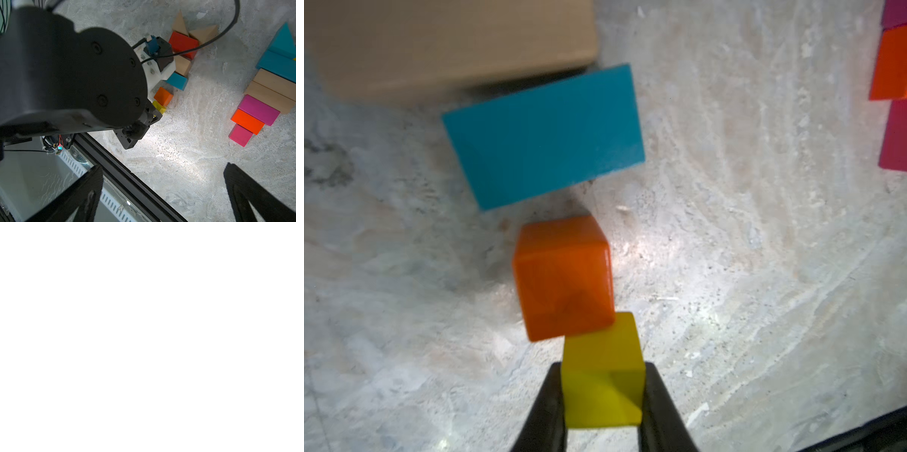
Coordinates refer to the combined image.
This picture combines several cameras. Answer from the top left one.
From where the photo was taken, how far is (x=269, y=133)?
214mm

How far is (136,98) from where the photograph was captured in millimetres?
114

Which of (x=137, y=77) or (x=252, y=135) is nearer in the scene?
(x=137, y=77)

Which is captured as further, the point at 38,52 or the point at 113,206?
the point at 113,206

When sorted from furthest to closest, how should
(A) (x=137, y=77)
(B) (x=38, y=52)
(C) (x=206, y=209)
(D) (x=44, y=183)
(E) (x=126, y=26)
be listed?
(D) (x=44, y=183) → (E) (x=126, y=26) → (C) (x=206, y=209) → (A) (x=137, y=77) → (B) (x=38, y=52)

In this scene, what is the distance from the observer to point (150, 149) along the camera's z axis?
31.2cm

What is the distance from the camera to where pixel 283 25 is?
0.621 ft

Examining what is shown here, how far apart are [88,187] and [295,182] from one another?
0.331 m

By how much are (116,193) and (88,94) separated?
1.160 feet

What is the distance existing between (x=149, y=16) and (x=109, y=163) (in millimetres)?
383

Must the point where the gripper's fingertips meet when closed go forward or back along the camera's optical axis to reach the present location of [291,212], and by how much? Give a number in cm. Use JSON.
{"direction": "back", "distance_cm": 4.3}

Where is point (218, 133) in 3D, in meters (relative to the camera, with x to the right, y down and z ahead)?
(0.150, 0.044, 0.250)

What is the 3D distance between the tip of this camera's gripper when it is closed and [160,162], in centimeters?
21.8

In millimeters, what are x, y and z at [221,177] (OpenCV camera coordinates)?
(155, 130, 246)

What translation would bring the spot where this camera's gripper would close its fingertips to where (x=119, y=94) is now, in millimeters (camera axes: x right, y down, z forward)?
(-33, -62, 3)

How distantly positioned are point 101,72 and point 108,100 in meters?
0.018

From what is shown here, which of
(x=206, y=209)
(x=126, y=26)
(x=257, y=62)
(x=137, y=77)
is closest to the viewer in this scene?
(x=137, y=77)

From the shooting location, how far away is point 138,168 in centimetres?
32.7

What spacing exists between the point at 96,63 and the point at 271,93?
0.925 feet

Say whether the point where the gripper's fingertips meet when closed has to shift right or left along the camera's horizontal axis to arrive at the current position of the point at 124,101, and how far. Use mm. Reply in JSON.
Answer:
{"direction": "left", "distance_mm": 29}

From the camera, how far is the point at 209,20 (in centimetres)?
26.3

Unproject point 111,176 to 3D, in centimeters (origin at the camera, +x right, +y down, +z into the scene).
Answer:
(-9.9, 17.1, 36.7)

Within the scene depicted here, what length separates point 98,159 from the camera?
38.3 cm

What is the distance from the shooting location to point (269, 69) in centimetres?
20.2

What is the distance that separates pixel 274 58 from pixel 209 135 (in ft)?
0.578

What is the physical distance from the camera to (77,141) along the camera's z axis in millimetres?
423

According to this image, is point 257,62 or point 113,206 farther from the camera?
point 113,206
